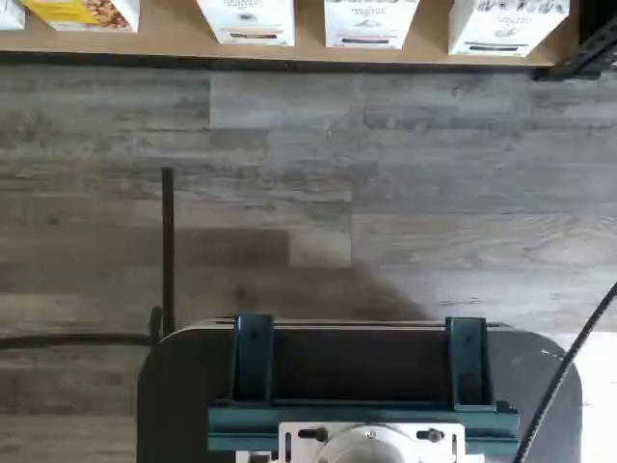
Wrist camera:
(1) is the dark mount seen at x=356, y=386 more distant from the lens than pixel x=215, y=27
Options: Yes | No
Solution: No
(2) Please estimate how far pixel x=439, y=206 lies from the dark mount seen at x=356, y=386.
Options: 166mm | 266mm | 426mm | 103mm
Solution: 426mm
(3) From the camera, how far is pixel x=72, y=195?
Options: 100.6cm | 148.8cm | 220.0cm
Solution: 100.6cm
